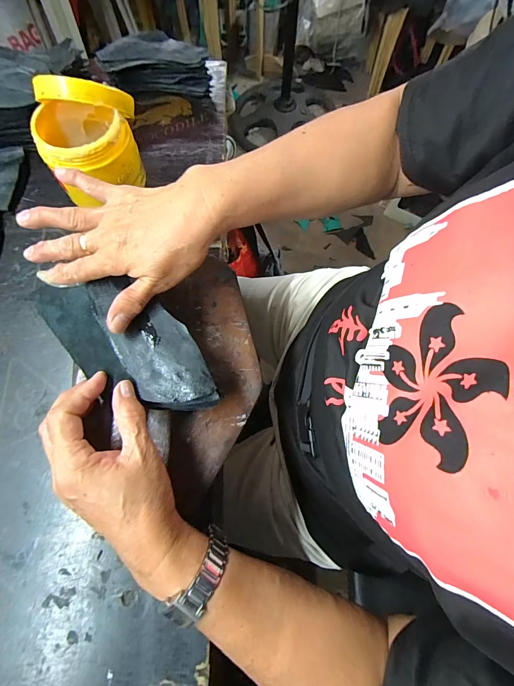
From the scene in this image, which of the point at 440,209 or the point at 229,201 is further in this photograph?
the point at 229,201

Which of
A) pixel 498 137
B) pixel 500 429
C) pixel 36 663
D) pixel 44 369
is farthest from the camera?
pixel 44 369

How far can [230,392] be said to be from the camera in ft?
0.997

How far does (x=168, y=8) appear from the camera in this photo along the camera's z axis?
4.971 ft

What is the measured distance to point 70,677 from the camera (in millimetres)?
241

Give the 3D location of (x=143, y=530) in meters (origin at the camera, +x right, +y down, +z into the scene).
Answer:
(-0.076, 0.125, 0.217)

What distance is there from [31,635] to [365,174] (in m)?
0.459

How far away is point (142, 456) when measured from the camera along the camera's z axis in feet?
0.763

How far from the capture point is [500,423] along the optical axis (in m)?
0.154

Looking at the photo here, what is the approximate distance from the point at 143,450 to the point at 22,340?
0.206 m

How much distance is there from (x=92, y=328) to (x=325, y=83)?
1896mm

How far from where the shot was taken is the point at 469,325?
17.5 cm

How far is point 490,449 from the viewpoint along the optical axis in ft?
0.518

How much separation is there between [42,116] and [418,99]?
0.356 m

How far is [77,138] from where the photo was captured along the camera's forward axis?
1.181ft

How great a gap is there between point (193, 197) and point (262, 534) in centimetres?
42.7

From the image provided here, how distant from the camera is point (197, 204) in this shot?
0.806 ft

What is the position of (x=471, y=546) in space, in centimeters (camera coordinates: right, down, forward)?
(10.4, 9.9, 15.8)

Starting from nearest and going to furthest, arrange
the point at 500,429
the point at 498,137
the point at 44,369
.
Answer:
the point at 500,429
the point at 498,137
the point at 44,369

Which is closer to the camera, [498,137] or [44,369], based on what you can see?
[498,137]

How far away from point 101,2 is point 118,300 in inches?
59.61

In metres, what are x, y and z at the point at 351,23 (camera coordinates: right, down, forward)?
(0.387, -1.311, 1.337)

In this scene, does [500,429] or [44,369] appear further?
[44,369]
